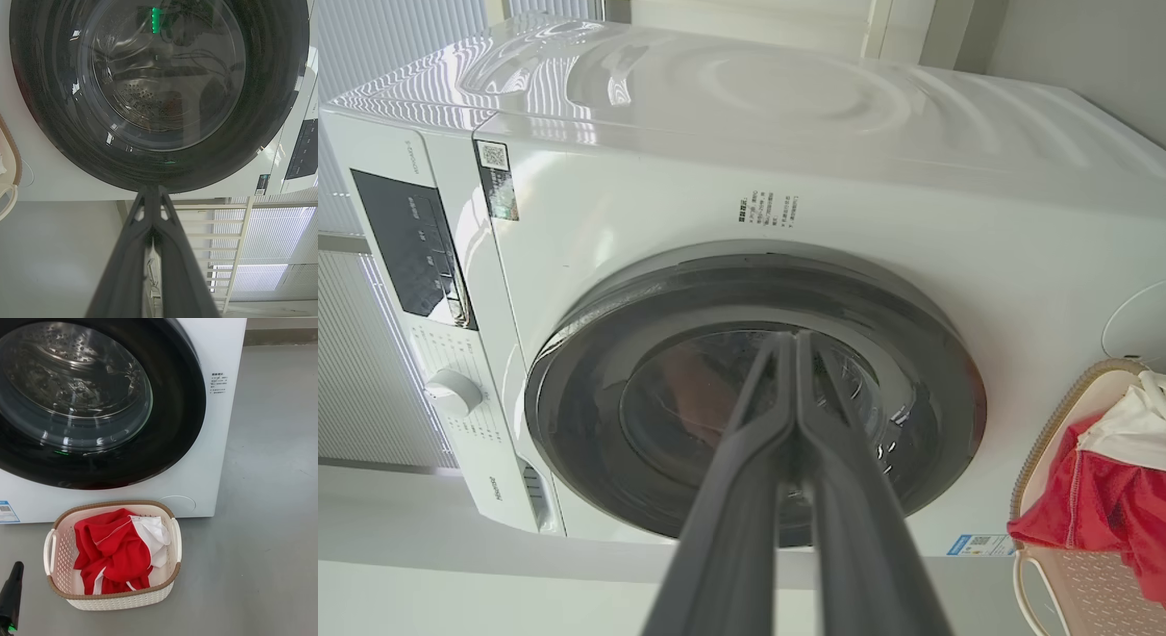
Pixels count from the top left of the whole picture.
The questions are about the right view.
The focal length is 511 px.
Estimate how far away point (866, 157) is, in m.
0.43
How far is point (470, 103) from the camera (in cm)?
41.6
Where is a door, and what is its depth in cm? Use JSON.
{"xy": [754, 286], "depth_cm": 39.5}
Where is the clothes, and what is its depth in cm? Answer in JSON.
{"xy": [1129, 511], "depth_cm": 43.7}
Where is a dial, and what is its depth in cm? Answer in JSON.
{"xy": [450, 392], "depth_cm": 51.5}
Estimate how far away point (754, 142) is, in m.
0.43
